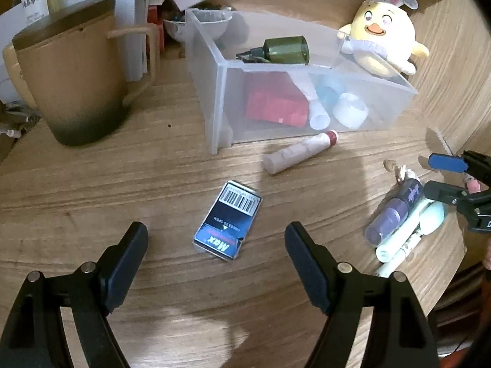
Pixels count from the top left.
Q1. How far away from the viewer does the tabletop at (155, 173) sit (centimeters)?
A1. 15.2 cm

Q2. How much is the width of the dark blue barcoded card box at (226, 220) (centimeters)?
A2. 2.8 cm

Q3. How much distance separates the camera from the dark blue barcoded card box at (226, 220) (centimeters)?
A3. 12.7 cm

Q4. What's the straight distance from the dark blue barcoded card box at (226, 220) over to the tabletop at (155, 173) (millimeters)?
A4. 64 mm

